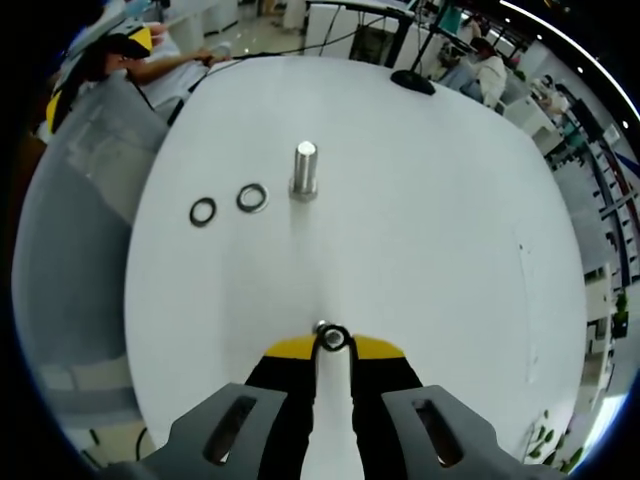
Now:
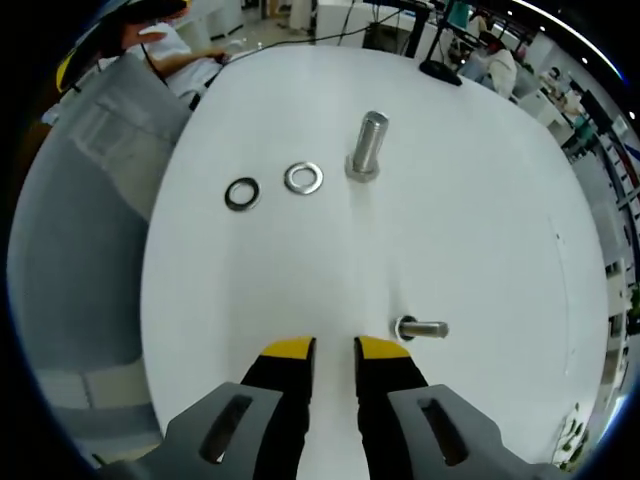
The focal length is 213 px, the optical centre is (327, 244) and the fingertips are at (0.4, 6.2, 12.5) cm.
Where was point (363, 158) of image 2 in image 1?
[302, 182]
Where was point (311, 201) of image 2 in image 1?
[257, 219]
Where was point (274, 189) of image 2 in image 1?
[228, 208]
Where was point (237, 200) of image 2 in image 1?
[198, 217]
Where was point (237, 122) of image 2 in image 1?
[205, 143]
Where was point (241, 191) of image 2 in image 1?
[202, 210]
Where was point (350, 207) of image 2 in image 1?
[290, 225]
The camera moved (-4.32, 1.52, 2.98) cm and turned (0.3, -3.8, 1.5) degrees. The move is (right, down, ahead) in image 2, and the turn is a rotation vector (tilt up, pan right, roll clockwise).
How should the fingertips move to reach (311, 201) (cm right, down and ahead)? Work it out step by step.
Same point in image 1: (257, 219)
Lens distortion: too large to triangulate
Estimated depth ≈ 17.9 cm
Right of the camera = (x − centre x) × depth / focal length = (311 − 327) × 17.9 / 213 = -1.3 cm
Down from the camera = (y − centre y) × depth / focal length = (201 − 244) × 17.9 / 213 = -3.6 cm
Offset = (right, down, depth) − fingertips = (-1.3, -3.6, 17.9) − (0.4, 6.2, 12.5) = (-1.7, -9.8, 5.4) cm
Between the fingers? no
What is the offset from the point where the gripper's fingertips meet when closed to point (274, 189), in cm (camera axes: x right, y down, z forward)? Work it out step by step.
Same point in image 1: (228, 208)
Lens distortion: too large to triangulate
Estimated depth ≈ 18.0 cm
Right of the camera ≈ -4.7 cm
Down from the camera ≈ -4.9 cm
Offset = (right, down, depth) − fingertips = (-4.7, -4.9, 18.0) − (0.4, 6.2, 12.5) = (-5.1, -11.1, 5.5) cm
Between the fingers? no
